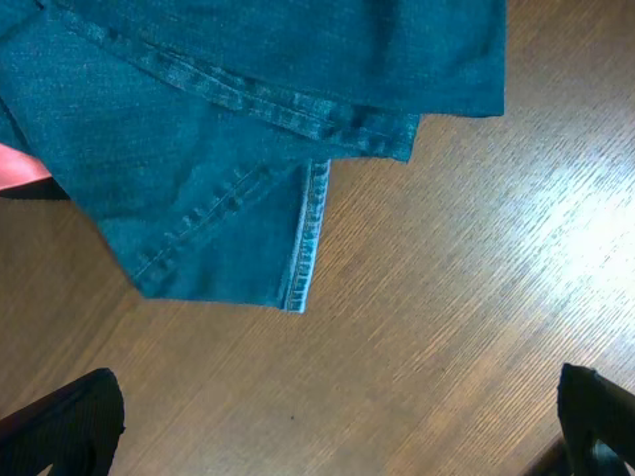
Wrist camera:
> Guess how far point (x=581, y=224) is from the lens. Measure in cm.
Somewhere near 28.8 cm.
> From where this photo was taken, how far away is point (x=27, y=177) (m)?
Close to 0.248 m.
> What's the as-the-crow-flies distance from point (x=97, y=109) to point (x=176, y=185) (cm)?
Approximately 5.7 cm.
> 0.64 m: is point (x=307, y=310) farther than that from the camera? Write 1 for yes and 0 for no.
0
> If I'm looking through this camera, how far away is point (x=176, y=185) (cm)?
Approximately 24.7 cm.
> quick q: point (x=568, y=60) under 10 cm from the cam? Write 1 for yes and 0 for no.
0
